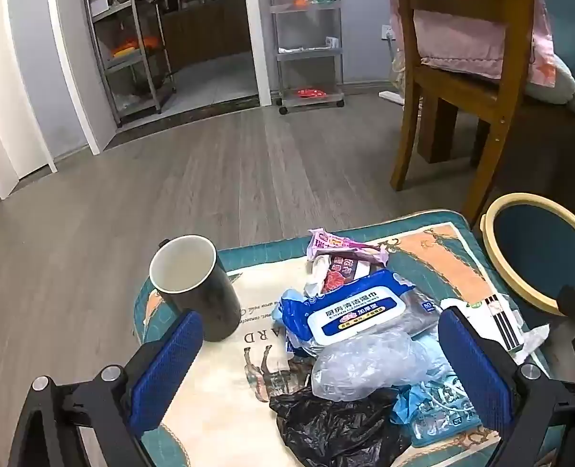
camera-to-pixel [542, 88] distance:
32.7 centimetres.
pixel [375, 138] depth estimate:
114.2 centimetres.
pixel [448, 430]/pixel [314, 33] farther from lens:
Pixel [314, 33].
pixel [478, 437] camera range:
20.5 centimetres.
pixel [170, 96] depth value:
214.1 centimetres.
depth of pixel [274, 392]:
29.6 centimetres.
distance pixel [478, 437] to pixel [542, 88]:
56.5 centimetres.
